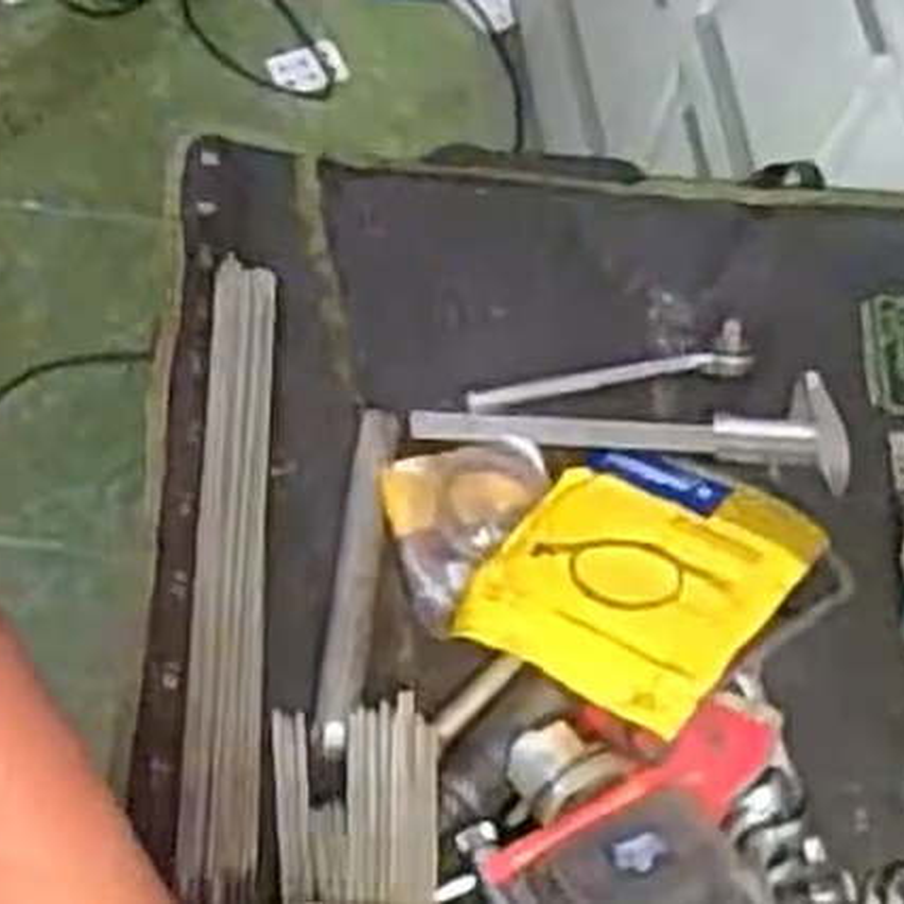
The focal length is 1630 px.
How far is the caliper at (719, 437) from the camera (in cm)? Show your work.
Opposite edges: (410, 412), (850, 470)
True size across the line of sight ≈ 23.6 cm
Size in pixels = √((850 - 410)² + (470 - 412)²) = 444 px
Distance = focal length × true size / size in pixels = 1630 × 23.6 / 444 = 86.6 cm
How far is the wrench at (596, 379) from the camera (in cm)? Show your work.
Opposite edges: (468, 410), (742, 333)
True size across the line of sight ≈ 15.4 cm
Size in pixels = √((742 - 468)² + (410 - 333)²) = 285 px
Distance = focal length × true size / size in pixels = 1630 × 15.4 / 285 = 88.1 cm
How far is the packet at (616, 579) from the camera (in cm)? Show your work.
Opposite edges: (525, 515), (759, 634)
True size across the line of sight ≈ 12.9 cm
Size in pixels = √((759 - 525)² + (634 - 515)²) = 263 px
Distance = focal length × true size / size in pixels = 1630 × 12.9 / 263 = 80.0 cm
